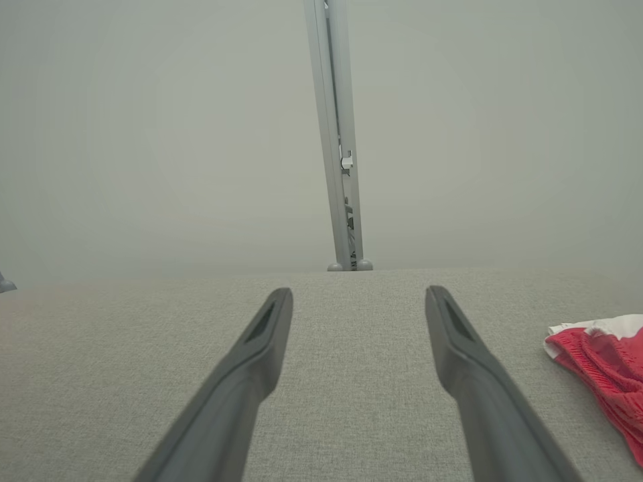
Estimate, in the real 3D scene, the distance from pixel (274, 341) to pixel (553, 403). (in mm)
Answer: 265 mm
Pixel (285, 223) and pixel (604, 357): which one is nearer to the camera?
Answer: Pixel (604, 357)
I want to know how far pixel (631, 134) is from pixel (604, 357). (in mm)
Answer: 614 mm
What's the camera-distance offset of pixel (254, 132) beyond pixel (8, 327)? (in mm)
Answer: 265 mm
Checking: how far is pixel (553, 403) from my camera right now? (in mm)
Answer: 232 mm
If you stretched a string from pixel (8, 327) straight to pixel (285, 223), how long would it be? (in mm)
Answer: 503 mm
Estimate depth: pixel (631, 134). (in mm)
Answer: 596 mm
